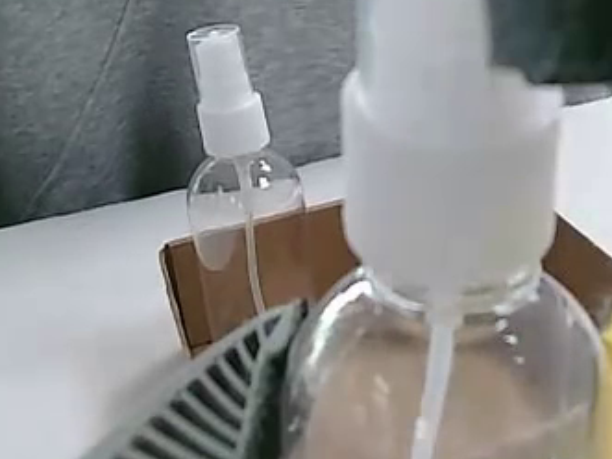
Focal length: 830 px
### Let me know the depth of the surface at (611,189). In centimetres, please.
approx. 47.5 cm

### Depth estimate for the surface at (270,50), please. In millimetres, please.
approx. 502 mm

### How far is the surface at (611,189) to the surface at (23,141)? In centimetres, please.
approx. 34.8 cm

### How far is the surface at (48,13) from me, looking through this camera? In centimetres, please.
approx. 47.9 cm

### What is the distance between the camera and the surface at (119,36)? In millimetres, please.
approx. 489 mm

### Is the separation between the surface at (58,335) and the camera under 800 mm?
yes

